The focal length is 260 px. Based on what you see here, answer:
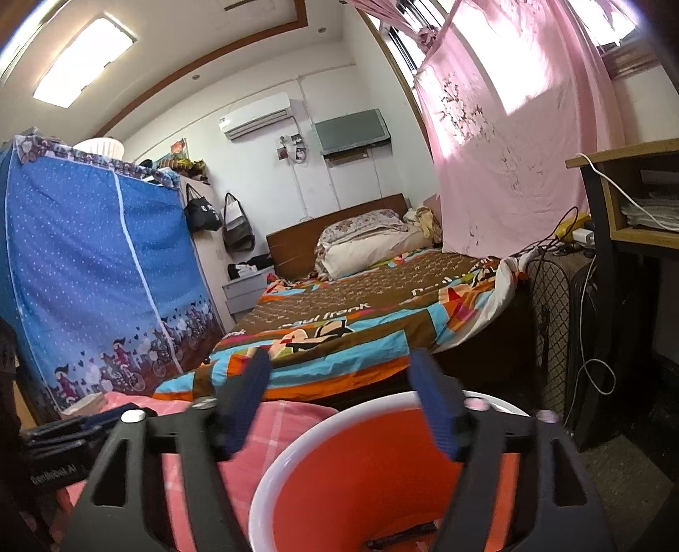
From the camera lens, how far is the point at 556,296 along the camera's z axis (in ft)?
1.443

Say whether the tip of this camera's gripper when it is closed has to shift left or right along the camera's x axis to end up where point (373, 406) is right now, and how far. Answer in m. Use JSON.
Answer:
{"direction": "right", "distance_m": 0.044}

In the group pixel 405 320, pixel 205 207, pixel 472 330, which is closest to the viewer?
pixel 472 330

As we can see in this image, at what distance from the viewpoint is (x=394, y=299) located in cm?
100.2

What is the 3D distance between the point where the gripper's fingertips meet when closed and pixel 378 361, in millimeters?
483

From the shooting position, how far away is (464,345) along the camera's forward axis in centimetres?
55.3

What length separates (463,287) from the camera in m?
0.782

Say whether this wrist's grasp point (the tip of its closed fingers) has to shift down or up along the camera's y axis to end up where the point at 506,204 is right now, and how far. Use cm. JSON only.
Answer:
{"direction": "up", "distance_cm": 39.7}

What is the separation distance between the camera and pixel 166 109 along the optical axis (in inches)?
92.25

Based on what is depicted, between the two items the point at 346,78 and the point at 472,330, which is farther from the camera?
the point at 346,78

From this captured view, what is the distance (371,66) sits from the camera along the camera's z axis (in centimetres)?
185.8

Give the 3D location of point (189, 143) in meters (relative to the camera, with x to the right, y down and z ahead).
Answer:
(-1.768, -1.679, 2.437)

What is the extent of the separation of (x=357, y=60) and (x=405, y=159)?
140.1cm

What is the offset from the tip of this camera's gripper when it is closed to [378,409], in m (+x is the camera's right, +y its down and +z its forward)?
(0.049, 0.116, 0.158)

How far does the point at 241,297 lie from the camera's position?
86.26 inches

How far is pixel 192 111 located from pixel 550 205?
360.7cm

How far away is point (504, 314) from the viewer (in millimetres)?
546

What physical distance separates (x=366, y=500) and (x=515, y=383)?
1.860 ft

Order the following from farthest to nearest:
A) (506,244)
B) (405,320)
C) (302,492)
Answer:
(506,244)
(405,320)
(302,492)

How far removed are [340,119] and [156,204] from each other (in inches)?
76.31

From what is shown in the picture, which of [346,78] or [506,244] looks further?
[346,78]

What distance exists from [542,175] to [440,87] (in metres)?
0.860

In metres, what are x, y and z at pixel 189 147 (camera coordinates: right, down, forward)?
(-1.758, -1.620, 2.445)

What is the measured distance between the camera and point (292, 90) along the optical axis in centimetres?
233.6

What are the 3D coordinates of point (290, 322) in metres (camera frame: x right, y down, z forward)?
(-0.207, 0.178, 1.170)

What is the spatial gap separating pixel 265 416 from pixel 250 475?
0.115m

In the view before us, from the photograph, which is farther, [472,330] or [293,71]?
[293,71]
